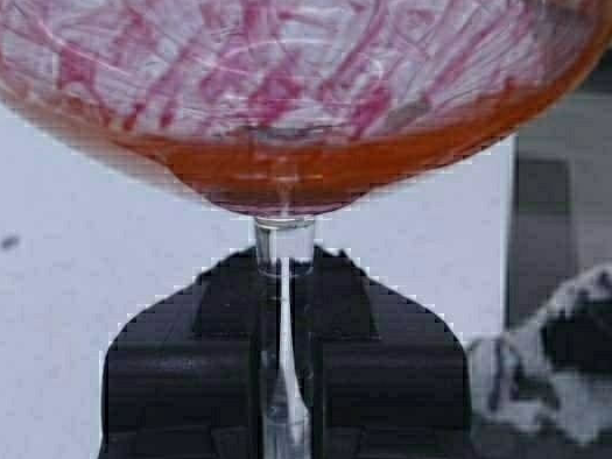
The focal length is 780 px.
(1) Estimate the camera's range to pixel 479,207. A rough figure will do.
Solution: ~18 in
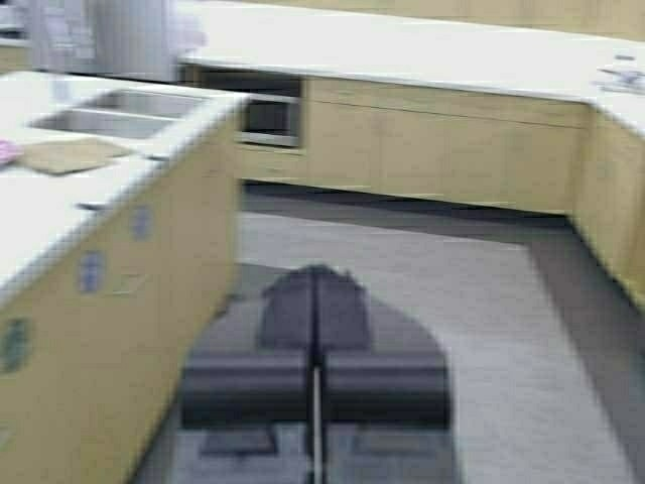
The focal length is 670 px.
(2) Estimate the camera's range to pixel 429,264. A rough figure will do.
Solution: ~130 in
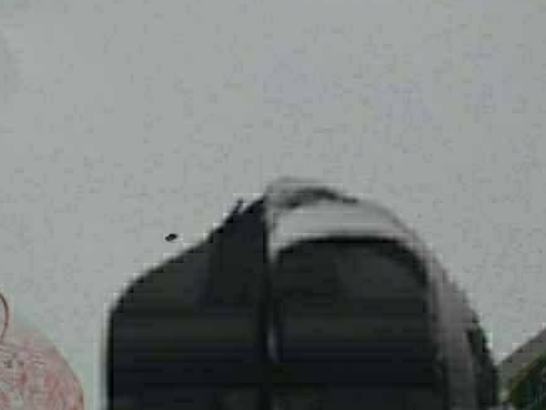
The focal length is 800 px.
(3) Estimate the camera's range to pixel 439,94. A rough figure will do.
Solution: ~29 in
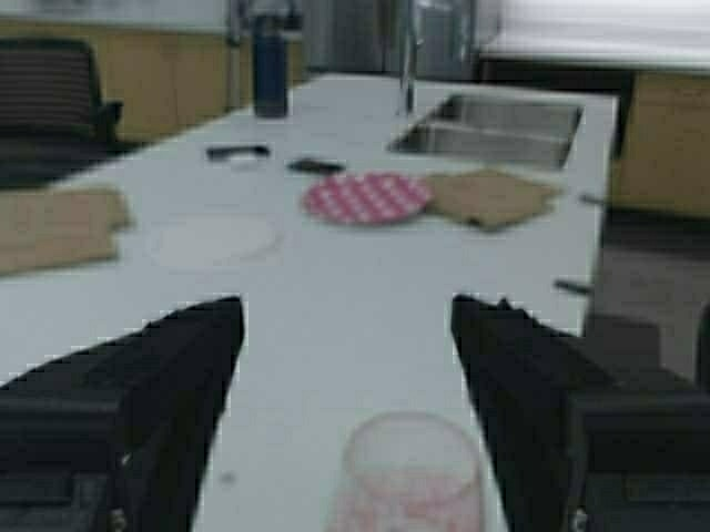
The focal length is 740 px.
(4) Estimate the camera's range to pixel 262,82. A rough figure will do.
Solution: ~68 in
